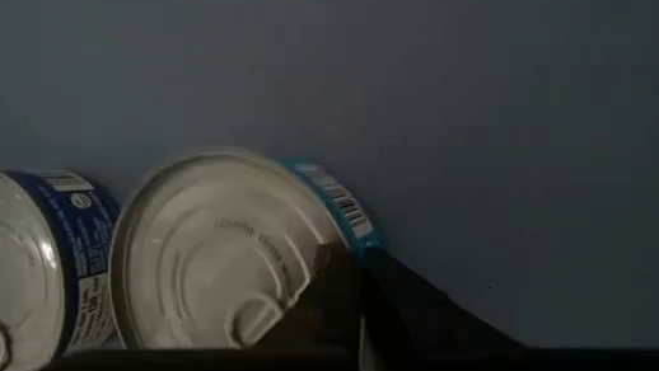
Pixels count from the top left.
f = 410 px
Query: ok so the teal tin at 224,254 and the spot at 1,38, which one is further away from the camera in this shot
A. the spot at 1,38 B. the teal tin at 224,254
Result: A.
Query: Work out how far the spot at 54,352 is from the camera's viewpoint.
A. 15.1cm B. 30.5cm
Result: A.
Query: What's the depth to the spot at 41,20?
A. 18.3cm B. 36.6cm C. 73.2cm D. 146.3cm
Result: A.
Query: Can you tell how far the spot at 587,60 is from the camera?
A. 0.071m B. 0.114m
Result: B.
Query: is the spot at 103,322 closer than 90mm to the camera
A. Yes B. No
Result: B.
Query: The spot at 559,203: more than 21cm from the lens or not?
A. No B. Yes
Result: A.
